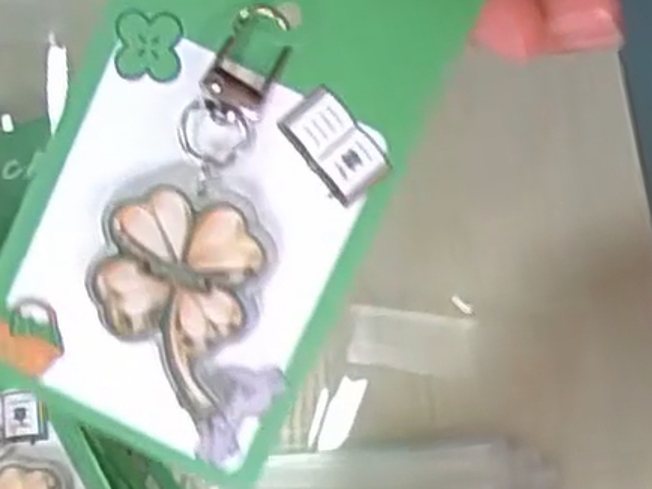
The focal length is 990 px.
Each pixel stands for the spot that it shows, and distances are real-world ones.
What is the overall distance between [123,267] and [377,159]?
53 millimetres

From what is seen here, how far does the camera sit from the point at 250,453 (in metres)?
0.193

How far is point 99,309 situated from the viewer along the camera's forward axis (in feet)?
0.638

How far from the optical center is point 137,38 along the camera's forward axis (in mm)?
195

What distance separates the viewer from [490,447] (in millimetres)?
258

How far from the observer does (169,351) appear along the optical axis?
0.635 ft

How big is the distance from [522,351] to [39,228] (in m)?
0.146

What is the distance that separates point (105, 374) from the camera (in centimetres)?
19.6

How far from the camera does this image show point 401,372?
0.283 metres

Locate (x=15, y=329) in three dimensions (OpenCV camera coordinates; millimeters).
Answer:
(-62, 17, 199)

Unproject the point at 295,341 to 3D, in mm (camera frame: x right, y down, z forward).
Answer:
(-6, 19, 193)

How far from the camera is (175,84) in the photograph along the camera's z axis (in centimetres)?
19.6

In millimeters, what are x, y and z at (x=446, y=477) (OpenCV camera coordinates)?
(32, 62, 255)

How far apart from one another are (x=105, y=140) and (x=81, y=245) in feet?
0.069

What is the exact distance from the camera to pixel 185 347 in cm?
19.3
